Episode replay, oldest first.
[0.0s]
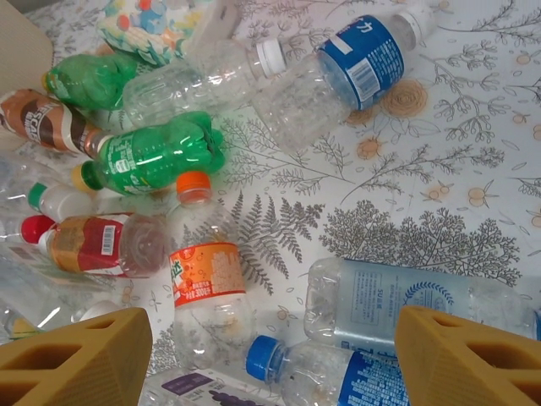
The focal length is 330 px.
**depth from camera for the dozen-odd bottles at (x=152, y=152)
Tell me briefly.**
Maybe 296 mm.

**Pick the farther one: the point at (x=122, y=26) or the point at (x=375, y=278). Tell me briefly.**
The point at (x=122, y=26) sits farther back.

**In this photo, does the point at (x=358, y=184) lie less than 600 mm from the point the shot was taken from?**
yes

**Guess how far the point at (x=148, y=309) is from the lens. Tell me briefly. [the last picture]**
I'd say 321 mm.

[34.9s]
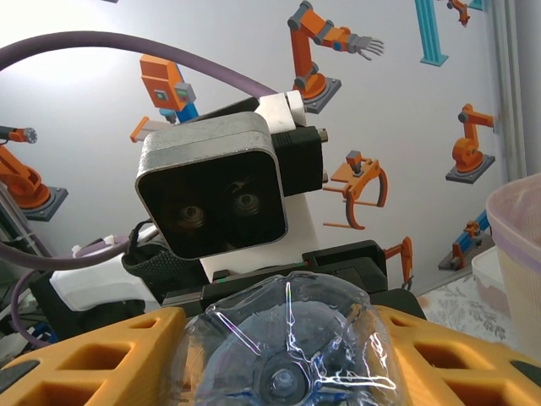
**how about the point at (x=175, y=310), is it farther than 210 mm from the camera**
no

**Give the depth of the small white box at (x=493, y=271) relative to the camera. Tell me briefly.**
634 mm or so.

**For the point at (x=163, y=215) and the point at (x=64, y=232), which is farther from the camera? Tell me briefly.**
I think the point at (x=64, y=232).

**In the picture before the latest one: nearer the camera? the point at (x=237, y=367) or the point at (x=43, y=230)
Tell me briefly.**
the point at (x=237, y=367)

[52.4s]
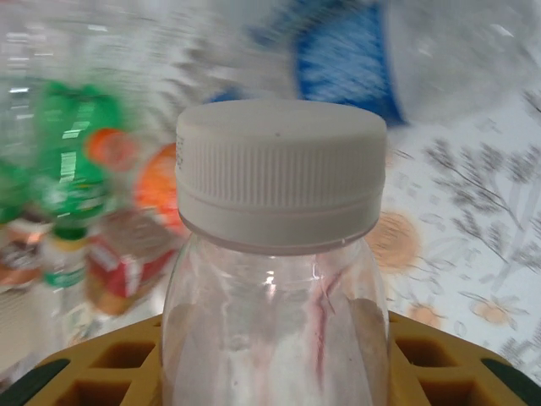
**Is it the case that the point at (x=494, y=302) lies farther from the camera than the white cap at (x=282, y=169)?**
yes

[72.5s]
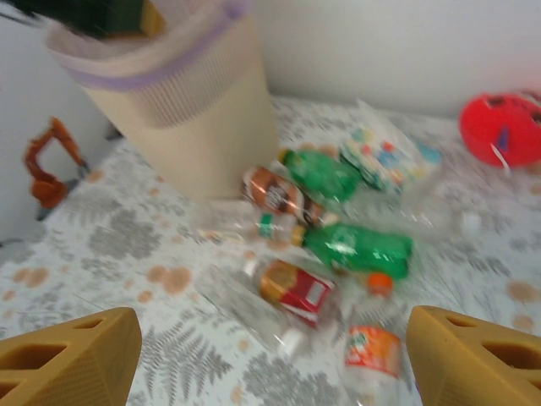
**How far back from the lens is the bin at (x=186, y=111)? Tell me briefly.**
Roughly 421 mm.

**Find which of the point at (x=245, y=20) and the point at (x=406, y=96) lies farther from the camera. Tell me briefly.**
the point at (x=406, y=96)

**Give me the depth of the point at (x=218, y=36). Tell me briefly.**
That's 382 mm.

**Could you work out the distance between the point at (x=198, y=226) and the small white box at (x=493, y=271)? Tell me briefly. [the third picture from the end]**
Somewhere around 703 mm.

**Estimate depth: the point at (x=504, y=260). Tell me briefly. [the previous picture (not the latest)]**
Around 179 mm.

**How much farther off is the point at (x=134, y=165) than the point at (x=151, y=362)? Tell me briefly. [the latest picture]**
Something like 269 mm.

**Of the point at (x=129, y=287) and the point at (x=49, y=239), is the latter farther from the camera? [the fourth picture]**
yes

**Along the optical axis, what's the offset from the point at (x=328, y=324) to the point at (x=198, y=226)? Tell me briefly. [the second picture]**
It's 29 mm deeper.

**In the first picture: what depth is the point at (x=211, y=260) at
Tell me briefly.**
Approximately 255 mm.

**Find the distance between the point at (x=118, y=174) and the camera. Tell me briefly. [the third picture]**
Roughly 308 mm from the viewpoint.

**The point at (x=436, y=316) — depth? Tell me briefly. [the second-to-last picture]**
205 mm from the camera.

